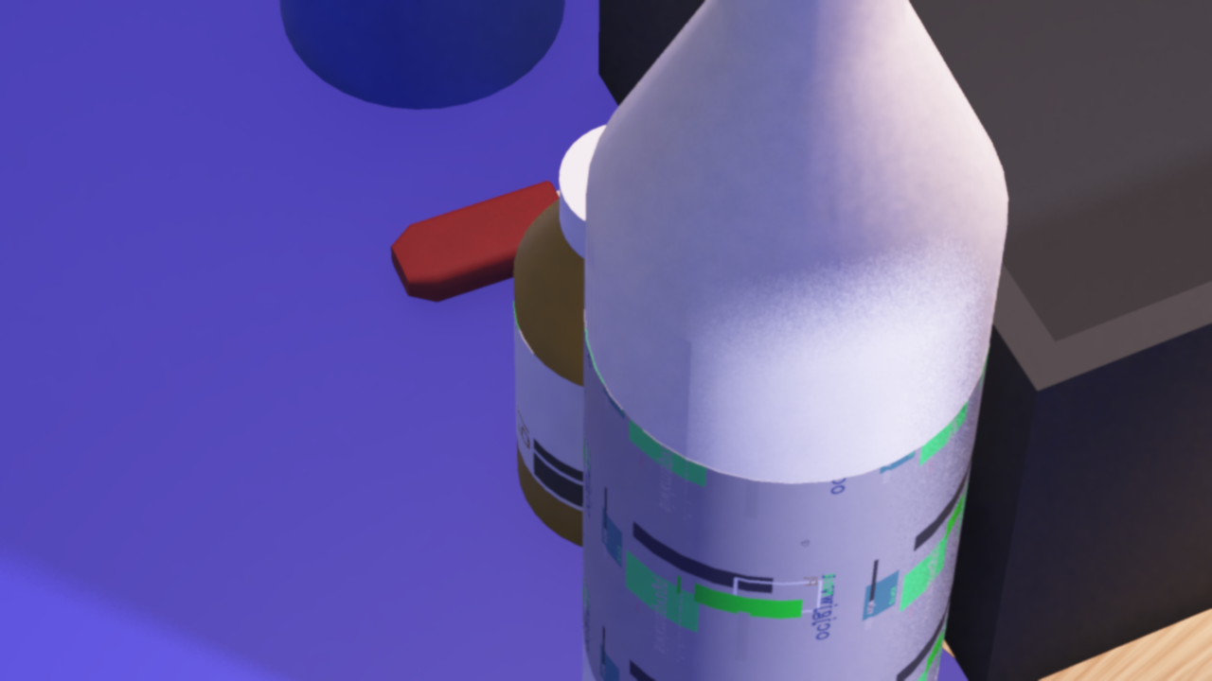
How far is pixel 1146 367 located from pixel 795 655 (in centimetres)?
9.1

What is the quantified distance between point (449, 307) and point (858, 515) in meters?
0.217

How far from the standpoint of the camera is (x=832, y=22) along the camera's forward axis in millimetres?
615

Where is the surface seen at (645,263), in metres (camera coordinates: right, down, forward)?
(0.007, -0.013, 0.658)

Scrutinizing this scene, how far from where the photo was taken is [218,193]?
0.912m

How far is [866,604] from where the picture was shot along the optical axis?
2.376ft

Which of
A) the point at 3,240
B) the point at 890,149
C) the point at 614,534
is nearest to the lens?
the point at 890,149

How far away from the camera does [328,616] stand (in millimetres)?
842

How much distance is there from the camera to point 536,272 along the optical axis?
31.40 inches

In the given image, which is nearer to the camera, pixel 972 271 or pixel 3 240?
pixel 972 271

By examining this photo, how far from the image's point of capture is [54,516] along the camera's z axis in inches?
33.73

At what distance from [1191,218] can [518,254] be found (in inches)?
7.40

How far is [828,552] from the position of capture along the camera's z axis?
27.71 inches

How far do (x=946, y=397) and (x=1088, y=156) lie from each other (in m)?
0.248

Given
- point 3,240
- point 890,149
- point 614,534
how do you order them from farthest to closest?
point 3,240 > point 614,534 > point 890,149

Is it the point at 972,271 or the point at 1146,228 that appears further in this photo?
the point at 1146,228

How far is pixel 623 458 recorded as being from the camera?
704 millimetres

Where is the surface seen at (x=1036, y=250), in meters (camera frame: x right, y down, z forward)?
(0.103, -0.022, 0.900)

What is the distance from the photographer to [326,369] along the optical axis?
88.2 cm

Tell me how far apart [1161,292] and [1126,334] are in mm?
155

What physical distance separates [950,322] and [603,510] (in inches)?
3.86

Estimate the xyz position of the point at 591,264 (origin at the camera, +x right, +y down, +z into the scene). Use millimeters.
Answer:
(-3, -14, 679)

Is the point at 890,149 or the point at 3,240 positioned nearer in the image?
the point at 890,149
